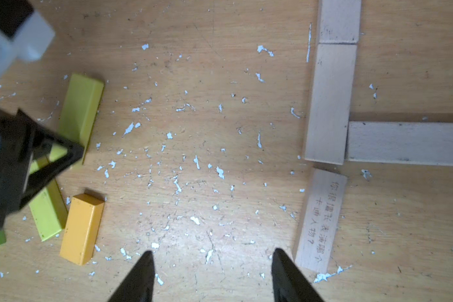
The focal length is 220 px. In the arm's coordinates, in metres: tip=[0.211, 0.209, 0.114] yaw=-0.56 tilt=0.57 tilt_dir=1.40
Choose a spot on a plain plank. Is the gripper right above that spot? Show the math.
Plain plank: pixel (391, 142)
Going straight down, the gripper lands at: (235, 204)
Offset right in the picture: about 0.117 m
Offset up in the picture: about 0.052 m
Picture right, in the arm's axes = (cos(yaw), sin(yaw)) = (cos(-0.56), sin(-0.56)) = (0.847, -0.531)
Picture up, in the arm's axes = (-sin(yaw), cos(yaw)) = (0.531, 0.847)
Move = offset right * picture right + offset up * picture up = 0.117 * (0.847, -0.531) + 0.052 * (0.531, 0.847) = (0.127, -0.018) m
New position = tip + move = (0.211, 0.209) + (0.127, -0.018) = (0.338, 0.191) m
Distance to move = sqrt(0.127^2 + (-0.018)^2) = 0.128 m
Lined up (within 0.02 m)? 0.128 >= 0.02, so no
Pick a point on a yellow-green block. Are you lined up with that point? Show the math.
Yellow-green block: pixel (84, 93)
Going straight down, the gripper lands at: (235, 204)
Offset right in the picture: about -0.152 m
Offset up in the picture: about 0.099 m
Picture right, in the arm's axes = (cos(yaw), sin(yaw)) = (cos(-0.56), sin(-0.56)) = (0.847, -0.531)
Picture up, in the arm's axes = (-sin(yaw), cos(yaw)) = (0.531, 0.847)
Move = offset right * picture right + offset up * picture up = -0.152 * (0.847, -0.531) + 0.099 * (0.531, 0.847) = (-0.076, 0.165) m
New position = tip + move = (0.211, 0.209) + (-0.076, 0.165) = (0.135, 0.374) m
Distance to move = sqrt((-0.076)^2 + 0.165^2) = 0.182 m
Lined up (within 0.02 m)? 0.182 >= 0.02, so no
